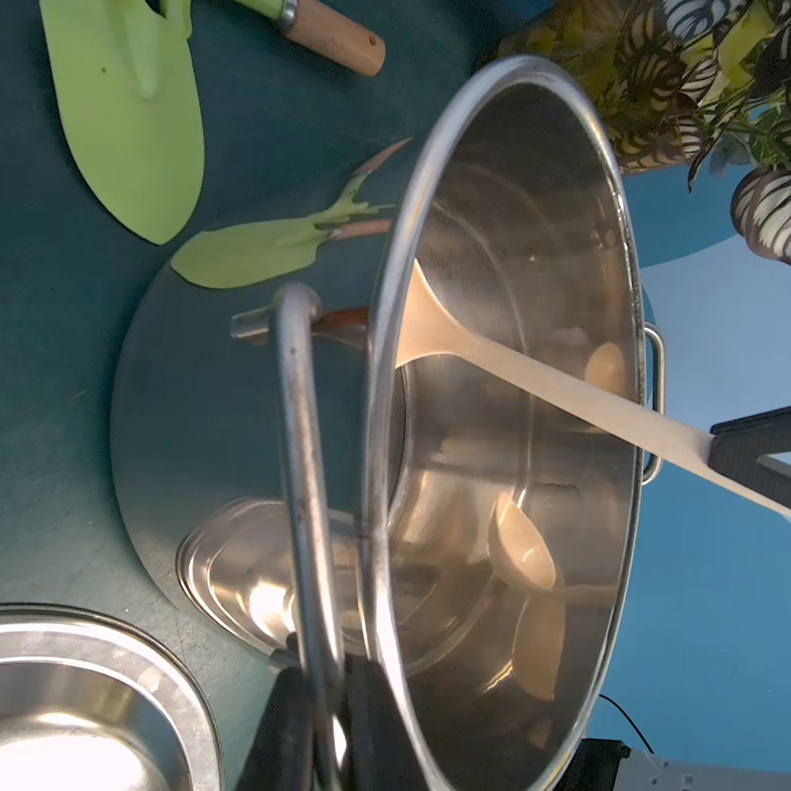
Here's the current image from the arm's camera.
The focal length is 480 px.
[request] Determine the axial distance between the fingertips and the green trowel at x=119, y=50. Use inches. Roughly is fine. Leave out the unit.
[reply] 8
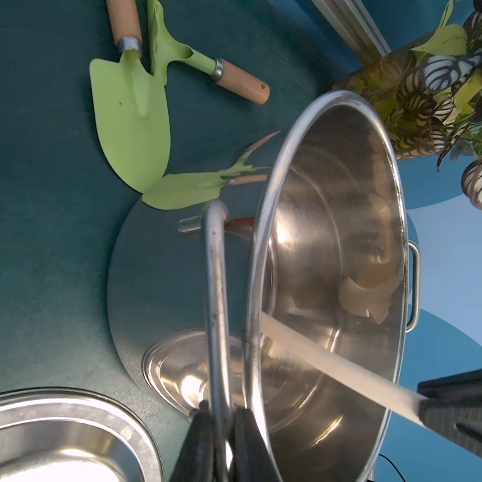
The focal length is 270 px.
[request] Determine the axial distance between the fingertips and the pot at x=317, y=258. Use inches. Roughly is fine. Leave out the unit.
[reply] 8
